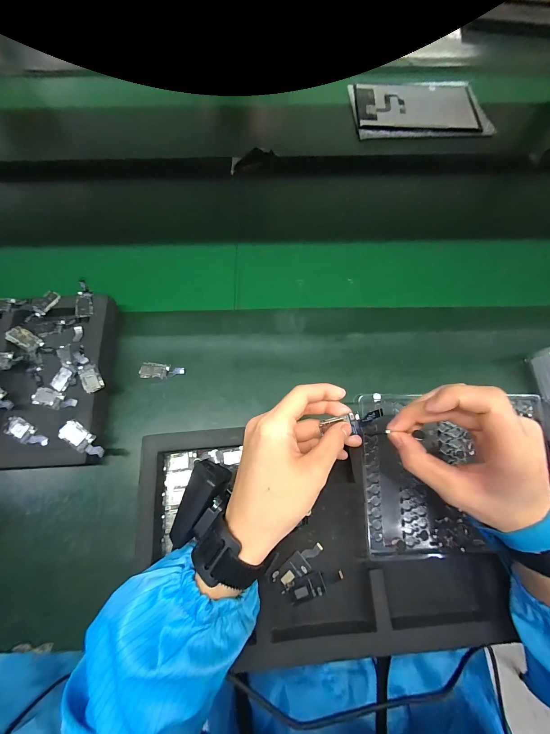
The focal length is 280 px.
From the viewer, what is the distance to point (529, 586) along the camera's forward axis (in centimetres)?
23.7

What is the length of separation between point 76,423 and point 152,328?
6.24 inches

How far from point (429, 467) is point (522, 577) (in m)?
0.143

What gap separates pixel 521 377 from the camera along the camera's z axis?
378 millimetres

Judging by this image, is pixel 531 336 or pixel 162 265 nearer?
pixel 531 336

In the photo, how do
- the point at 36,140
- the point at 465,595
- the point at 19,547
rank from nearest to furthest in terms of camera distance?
1. the point at 465,595
2. the point at 19,547
3. the point at 36,140

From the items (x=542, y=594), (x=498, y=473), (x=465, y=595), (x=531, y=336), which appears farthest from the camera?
(x=531, y=336)

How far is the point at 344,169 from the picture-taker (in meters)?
0.741

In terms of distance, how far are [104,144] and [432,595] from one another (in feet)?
5.859

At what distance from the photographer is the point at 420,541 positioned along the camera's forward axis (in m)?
0.299

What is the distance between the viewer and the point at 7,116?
1.056m

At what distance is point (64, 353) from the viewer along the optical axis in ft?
1.254

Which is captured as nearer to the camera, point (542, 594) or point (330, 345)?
point (542, 594)

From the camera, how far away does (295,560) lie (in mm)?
306

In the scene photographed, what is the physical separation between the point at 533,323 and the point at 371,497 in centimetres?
35.6

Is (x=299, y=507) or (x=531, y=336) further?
(x=531, y=336)

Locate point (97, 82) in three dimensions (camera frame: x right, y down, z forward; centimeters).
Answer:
(-67.6, -108.7, 107.7)

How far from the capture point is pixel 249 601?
0.227 meters

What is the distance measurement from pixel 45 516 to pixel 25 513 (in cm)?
2.3

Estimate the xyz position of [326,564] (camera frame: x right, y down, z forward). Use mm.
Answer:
(55, 213, 304)

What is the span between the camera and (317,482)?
0.725ft

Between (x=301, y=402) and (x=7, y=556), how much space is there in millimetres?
389

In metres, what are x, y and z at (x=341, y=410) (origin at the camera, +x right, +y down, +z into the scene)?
(0.062, 0.041, 0.263)
